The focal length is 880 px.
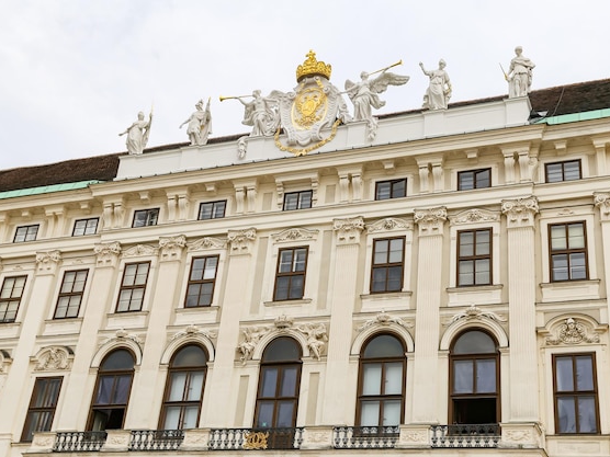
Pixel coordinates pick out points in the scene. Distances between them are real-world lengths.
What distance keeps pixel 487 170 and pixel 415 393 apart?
24.2 ft

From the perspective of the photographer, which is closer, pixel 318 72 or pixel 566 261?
pixel 566 261

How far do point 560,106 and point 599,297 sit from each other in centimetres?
824

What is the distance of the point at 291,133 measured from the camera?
2965cm

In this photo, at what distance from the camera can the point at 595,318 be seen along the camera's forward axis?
23.3 meters

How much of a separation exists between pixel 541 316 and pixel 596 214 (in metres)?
3.47

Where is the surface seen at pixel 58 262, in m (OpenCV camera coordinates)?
(-8.77, 1.21, 31.35)

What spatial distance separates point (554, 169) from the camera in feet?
85.4

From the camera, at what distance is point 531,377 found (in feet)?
74.9

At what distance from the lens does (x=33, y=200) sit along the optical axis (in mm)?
32291

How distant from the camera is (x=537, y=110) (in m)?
29.8

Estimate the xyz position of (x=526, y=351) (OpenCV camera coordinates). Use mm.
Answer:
(5909, 3284, 23329)

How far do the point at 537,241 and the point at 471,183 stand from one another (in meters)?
2.89

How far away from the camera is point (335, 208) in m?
27.9

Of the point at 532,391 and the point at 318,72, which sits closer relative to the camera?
the point at 532,391

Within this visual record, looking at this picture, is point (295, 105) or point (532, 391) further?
point (295, 105)

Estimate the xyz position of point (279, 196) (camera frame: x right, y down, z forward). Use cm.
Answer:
(-85, -105, 2906)

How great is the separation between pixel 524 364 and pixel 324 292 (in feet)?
21.7

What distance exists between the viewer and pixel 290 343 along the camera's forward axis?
26.4 metres

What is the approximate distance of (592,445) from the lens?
21730mm

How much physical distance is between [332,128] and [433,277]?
21.9 ft
